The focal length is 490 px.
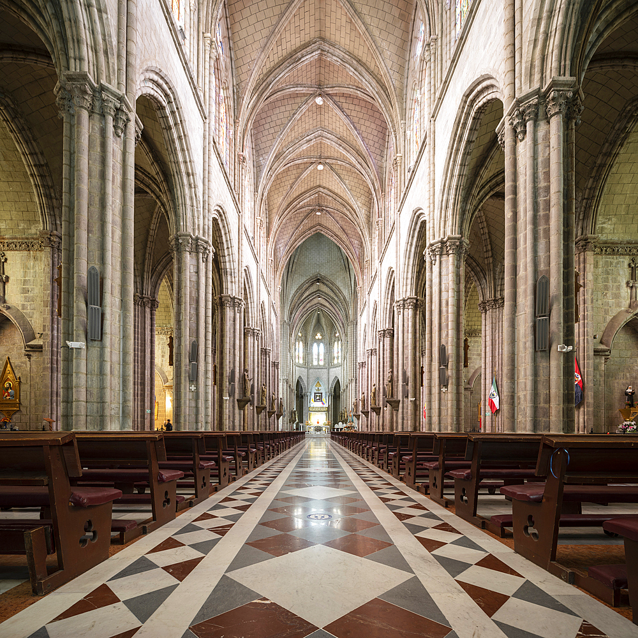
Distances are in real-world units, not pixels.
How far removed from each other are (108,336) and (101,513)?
4333mm

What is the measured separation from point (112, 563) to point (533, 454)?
3.69 meters

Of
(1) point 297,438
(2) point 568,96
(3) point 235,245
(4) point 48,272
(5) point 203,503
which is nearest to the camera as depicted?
(5) point 203,503

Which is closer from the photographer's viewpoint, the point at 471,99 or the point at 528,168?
the point at 528,168

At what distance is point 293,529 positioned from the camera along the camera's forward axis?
457 cm

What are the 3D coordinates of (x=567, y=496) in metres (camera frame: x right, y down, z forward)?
(1.87, 1.34, 3.70)

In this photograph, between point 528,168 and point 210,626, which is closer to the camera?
point 210,626

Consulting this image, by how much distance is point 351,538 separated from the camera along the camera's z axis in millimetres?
4207

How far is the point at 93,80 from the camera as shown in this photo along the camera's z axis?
7.51 m

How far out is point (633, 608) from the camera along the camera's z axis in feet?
8.16

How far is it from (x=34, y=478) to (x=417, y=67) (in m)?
19.2

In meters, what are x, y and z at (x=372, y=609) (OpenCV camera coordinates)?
(0.29, 1.57, 2.66)

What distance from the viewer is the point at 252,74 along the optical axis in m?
20.1

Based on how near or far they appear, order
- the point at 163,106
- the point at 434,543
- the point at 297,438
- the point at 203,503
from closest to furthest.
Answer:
1. the point at 434,543
2. the point at 203,503
3. the point at 163,106
4. the point at 297,438

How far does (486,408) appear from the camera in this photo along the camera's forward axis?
20375 millimetres

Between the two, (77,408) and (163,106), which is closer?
(77,408)

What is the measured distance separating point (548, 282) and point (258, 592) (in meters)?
6.38

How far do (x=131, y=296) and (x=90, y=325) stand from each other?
916 millimetres

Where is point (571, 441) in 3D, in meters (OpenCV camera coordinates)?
(1.59, 0.77, 3.09)

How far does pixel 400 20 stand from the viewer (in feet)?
61.0

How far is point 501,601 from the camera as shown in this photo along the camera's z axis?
2.78 m

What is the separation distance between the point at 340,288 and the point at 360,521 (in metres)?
44.2

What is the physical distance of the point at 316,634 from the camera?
2.36 m
